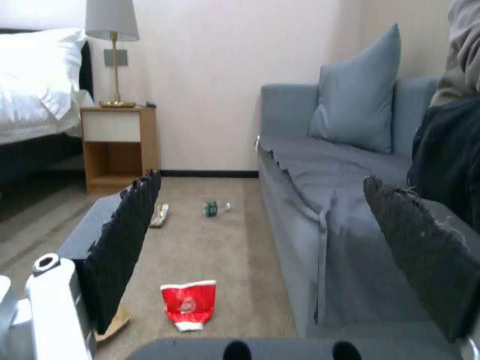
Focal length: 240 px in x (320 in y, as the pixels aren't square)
[request] how long is the cup
[A] 11.6 inches
[B] 6.0 inches
[reply] B
[request] distance camera the cup
[A] 4.4 inches
[B] 15.6 inches
[C] 8.3 inches
[D] 29.2 inches
[reply] D
